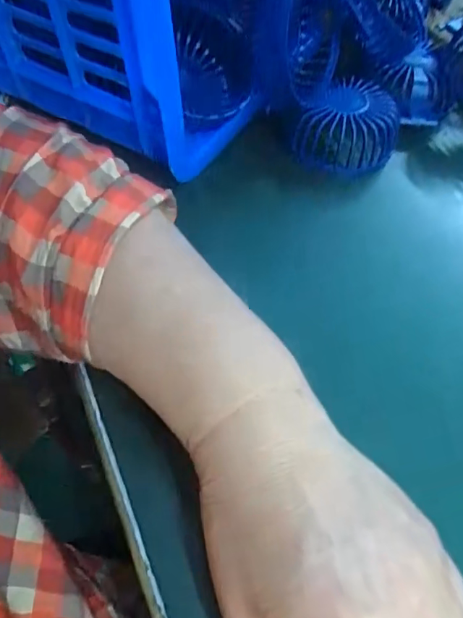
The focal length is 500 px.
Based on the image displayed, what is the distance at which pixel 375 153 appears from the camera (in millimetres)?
372

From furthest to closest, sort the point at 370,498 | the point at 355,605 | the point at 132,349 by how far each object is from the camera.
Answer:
the point at 132,349
the point at 370,498
the point at 355,605

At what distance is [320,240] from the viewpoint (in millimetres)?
379

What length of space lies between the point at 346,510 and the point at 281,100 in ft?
1.098

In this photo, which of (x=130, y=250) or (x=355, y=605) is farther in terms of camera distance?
(x=130, y=250)

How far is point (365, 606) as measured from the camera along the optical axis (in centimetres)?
14.5

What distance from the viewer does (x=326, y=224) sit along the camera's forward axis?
37.6cm

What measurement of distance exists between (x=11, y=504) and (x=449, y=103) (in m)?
0.429

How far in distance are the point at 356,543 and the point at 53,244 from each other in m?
0.170

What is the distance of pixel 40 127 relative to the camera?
25.4 cm

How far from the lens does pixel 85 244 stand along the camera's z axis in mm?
220

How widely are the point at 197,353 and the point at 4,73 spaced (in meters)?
0.295

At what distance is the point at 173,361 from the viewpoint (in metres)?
0.206

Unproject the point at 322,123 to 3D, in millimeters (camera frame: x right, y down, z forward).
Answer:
(67, -138, 367)

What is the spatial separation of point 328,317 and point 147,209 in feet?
0.595

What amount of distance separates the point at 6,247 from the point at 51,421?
0.578m

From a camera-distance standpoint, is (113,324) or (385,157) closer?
(113,324)

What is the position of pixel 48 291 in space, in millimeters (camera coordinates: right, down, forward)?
(-83, -8, 224)

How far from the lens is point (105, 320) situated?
216mm

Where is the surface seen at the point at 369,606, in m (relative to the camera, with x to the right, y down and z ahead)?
(0.040, 0.087, 0.145)

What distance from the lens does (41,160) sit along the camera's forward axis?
0.765 feet

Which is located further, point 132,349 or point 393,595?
point 132,349

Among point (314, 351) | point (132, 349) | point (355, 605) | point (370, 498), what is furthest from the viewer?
point (314, 351)
